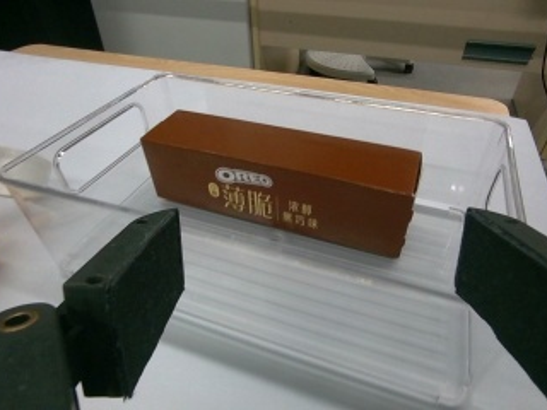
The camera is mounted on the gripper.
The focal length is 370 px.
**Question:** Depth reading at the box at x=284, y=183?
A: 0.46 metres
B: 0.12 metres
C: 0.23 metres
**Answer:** C

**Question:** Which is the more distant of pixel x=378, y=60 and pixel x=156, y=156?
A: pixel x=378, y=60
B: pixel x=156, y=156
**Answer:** A

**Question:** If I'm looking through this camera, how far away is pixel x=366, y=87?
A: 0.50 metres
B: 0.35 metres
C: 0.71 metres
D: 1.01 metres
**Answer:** A

